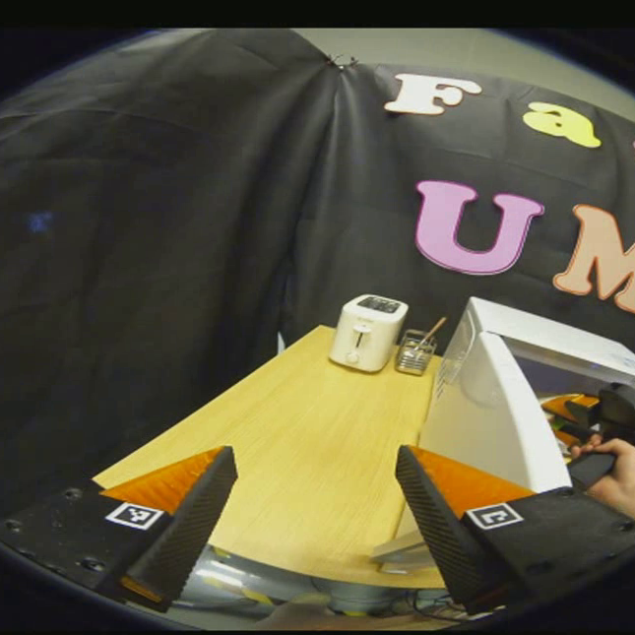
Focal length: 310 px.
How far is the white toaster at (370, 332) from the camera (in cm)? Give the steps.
Physical span ≈ 13.0 cm
Endpoints: (338, 322), (396, 341)
Apparent span = √((396 - 338)² + (341 - 322)²) = 61 px
Distance from the camera = focal length · physical span / apparent span = 310 · 13.0 / 61 = 66.1 cm
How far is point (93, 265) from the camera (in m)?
0.390
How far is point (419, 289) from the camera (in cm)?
79.2
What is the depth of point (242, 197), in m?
0.608
